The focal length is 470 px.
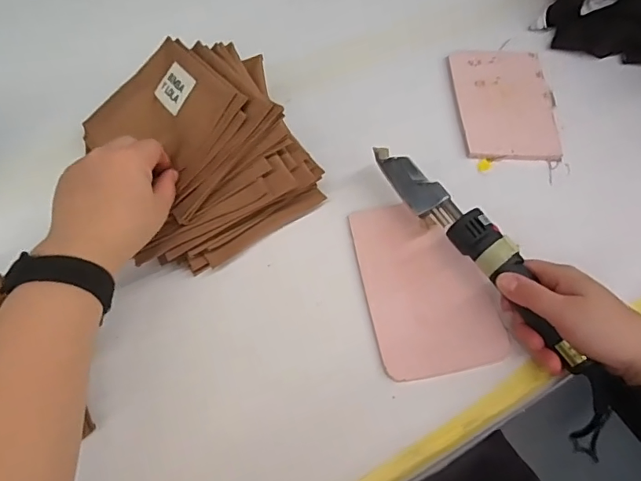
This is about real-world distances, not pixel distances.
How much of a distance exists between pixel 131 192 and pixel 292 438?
0.256 meters

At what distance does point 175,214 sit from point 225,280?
0.293 feet

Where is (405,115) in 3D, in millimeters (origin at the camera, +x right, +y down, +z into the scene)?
(103, -150, 572)

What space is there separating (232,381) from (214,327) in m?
0.055

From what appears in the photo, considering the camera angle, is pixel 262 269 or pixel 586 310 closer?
pixel 586 310

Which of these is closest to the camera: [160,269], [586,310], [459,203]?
[586,310]

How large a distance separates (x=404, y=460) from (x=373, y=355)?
89 millimetres

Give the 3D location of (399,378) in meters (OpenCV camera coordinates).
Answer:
(0.068, 0.119, 0.411)

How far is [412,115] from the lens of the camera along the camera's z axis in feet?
1.869

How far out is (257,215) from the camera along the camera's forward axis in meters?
0.455

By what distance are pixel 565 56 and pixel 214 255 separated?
521 millimetres

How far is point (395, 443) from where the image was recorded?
1.304ft

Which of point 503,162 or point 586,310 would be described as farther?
point 503,162

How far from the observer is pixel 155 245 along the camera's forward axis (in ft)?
1.413

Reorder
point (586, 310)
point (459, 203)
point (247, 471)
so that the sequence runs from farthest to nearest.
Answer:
point (459, 203) → point (247, 471) → point (586, 310)

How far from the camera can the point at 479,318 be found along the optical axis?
0.437 meters

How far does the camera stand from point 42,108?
686 millimetres

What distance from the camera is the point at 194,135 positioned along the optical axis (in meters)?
0.452

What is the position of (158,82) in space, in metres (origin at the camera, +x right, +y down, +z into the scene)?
(-0.175, -0.170, 0.512)

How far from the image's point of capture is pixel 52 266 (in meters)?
0.314

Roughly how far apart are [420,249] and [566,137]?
9.90 inches

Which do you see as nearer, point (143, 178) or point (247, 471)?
point (143, 178)

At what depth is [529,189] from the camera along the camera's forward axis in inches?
20.56
